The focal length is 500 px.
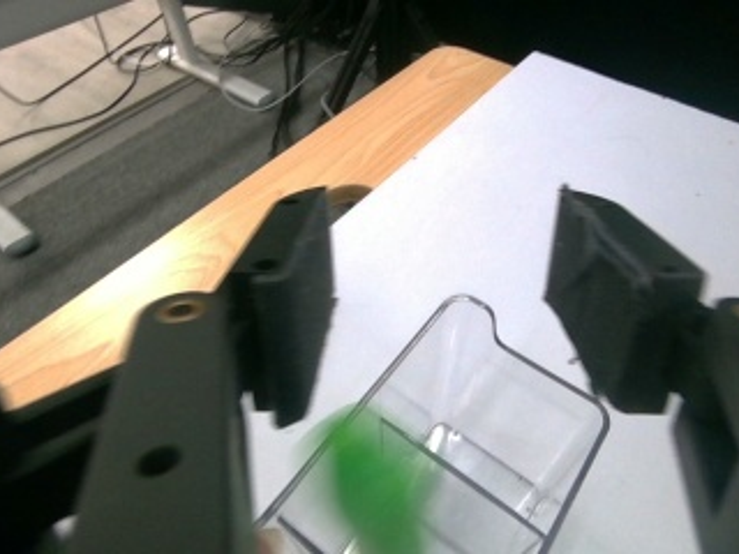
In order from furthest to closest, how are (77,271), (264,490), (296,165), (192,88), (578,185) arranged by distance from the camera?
(192,88) > (77,271) > (296,165) > (578,185) > (264,490)

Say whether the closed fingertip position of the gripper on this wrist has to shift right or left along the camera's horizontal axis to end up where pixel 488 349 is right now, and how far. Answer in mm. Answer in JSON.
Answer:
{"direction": "right", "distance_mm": 27}

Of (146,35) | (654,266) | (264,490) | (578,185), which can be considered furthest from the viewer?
(146,35)

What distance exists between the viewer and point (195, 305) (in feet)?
0.27

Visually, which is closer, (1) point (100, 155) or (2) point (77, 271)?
(2) point (77, 271)

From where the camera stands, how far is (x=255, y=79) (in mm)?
1756

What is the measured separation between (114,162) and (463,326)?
1.50m

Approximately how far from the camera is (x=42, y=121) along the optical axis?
61.97 inches

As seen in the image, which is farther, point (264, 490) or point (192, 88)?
point (192, 88)

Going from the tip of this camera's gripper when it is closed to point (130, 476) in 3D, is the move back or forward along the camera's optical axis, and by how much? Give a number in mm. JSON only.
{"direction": "back", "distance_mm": 54}

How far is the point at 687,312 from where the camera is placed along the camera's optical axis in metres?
0.08

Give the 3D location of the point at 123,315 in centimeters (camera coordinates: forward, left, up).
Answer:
(31.2, 14.7, -2.3)

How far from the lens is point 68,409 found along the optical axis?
2.98 inches

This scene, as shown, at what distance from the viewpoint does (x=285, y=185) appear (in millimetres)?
386

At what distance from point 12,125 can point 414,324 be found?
5.717 feet

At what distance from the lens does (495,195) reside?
1.118 ft

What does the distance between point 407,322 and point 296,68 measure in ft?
5.54

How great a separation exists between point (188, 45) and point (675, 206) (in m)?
1.73

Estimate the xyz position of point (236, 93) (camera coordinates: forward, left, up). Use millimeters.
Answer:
(1616, 414, 579)

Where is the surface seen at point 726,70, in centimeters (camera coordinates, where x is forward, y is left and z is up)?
(83.1, -63.0, 36.5)

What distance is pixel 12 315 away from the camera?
1.12 meters

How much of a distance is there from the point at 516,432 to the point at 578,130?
0.26 meters

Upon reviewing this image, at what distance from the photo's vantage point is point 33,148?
58.41 inches

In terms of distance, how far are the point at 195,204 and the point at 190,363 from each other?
1339mm

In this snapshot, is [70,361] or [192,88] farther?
[192,88]

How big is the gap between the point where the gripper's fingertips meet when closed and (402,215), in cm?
22.9

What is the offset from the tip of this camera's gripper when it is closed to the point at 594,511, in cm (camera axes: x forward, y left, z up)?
(10.3, -8.5, -10.7)
